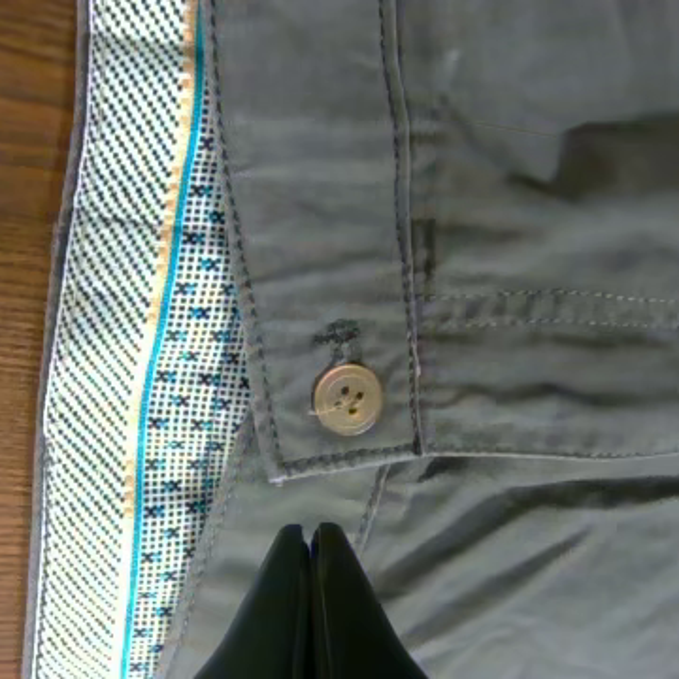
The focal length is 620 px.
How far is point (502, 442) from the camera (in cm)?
16.0
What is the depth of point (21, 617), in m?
0.134
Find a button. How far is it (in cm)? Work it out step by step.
Location: (349, 387)
Endpoints: (347, 364), (347, 434)
Size in pixels = 434 − 364 = 70 px
True size ≈ 1.7 cm
Depth = focal length × true size / size in pixels = 620 × 1.7 / 70 = 15.1 cm
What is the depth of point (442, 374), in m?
0.154
